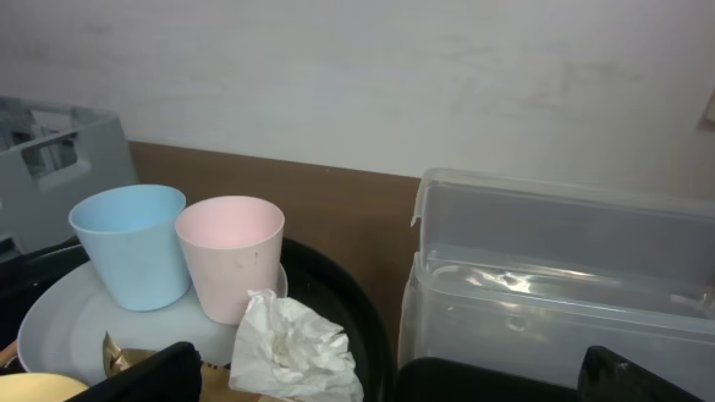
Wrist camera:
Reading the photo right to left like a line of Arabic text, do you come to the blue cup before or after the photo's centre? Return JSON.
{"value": "after"}

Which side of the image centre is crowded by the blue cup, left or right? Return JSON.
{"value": "left"}

